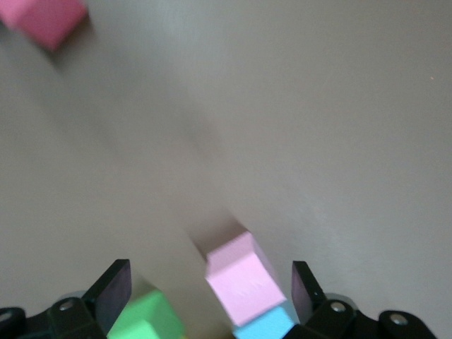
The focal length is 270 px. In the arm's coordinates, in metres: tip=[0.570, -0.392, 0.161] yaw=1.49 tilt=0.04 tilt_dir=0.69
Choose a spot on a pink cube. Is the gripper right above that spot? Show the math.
Pink cube: pixel (244, 279)
Where the gripper would land: (216, 208)
Error right in the image ≈ 0.028 m
Error up in the image ≈ -0.059 m
Image right, in the arm's axes = (cos(yaw), sin(yaw)) = (cos(1.49), sin(1.49)) = (0.081, 0.997)
Image up, in the arm's axes = (-sin(yaw), cos(yaw)) = (-0.997, 0.081)
Move = error right * image right + error up * image up = 0.028 * (0.081, 0.997) + (-0.059) * (-0.997, 0.081) = (0.061, 0.023) m
Target = tip + move = (0.570, -0.392) + (0.061, 0.023) = (0.631, -0.369) m
Distance to move = sqrt(0.061^2 + 0.023^2) = 0.065 m
Lined up (within 0.02 m)? 0.065 >= 0.02, so no
